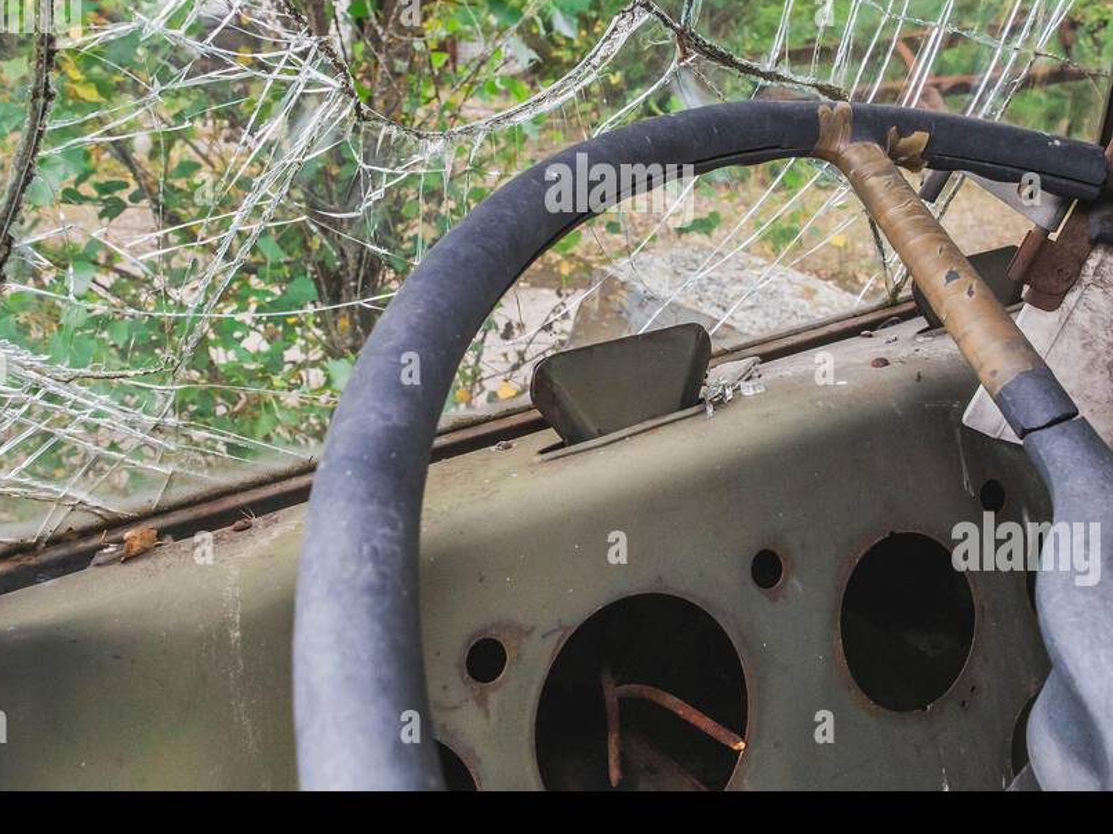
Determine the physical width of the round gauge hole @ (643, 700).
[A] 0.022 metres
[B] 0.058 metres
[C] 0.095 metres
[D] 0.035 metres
[C]

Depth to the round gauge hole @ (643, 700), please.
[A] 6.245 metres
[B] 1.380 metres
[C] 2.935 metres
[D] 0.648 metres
[D]

